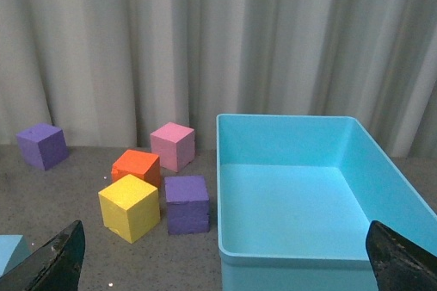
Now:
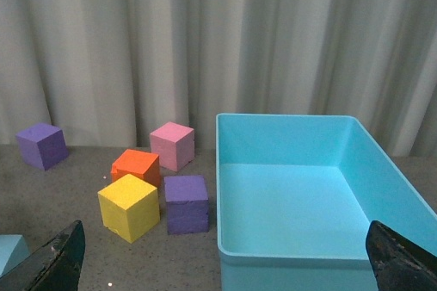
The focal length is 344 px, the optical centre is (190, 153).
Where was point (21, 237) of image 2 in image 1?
[21, 237]
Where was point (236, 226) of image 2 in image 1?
[236, 227]
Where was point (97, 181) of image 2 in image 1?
[98, 181]
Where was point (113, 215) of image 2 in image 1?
[114, 216]
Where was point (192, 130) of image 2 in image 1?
[192, 130]
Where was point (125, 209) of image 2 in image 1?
[125, 209]
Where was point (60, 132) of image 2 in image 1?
[61, 132]
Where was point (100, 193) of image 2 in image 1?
[100, 193]
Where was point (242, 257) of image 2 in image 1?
[242, 258]
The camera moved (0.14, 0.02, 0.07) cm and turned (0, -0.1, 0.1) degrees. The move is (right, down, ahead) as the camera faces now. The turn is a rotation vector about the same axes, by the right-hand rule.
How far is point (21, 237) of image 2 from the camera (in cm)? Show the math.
Same point in image 1: (21, 237)
Lens distortion: small
Without the rotation = (21, 237) rotated by (0, 0.1, -0.1) degrees = (22, 237)
Disparity in x = 22 - 21 = 1 px, too small to triangulate
Depth ≈ 40.5 cm
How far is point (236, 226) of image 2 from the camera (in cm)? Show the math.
Same point in image 1: (236, 227)
Lens distortion: small
Without the rotation = (236, 227) rotated by (0, 0.1, -0.1) degrees = (237, 227)
Disparity in x = 237 - 236 = 1 px, too small to triangulate
Depth ≈ 49.8 cm
